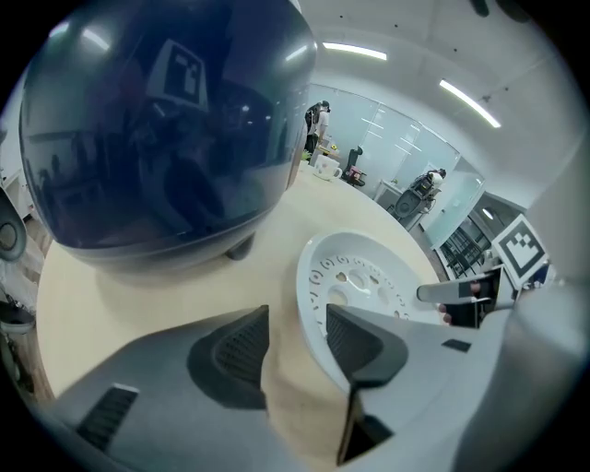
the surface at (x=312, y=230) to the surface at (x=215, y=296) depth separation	13.5 cm
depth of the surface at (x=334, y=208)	36.7 cm
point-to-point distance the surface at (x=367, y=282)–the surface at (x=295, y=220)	16.3 cm
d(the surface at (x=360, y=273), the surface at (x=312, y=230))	11.2 cm
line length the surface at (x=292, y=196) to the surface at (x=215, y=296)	28.2 cm
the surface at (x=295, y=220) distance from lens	26.2 cm
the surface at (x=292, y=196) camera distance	33.9 cm
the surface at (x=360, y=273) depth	19.9 cm
